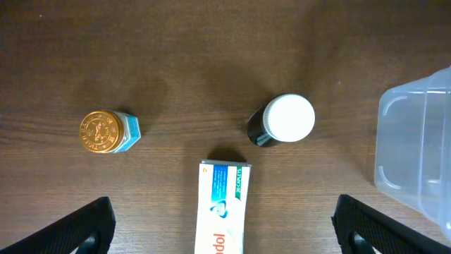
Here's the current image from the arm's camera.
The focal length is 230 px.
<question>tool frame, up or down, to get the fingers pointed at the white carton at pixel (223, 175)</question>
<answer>down</answer>
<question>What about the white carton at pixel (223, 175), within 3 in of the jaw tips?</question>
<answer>nope</answer>
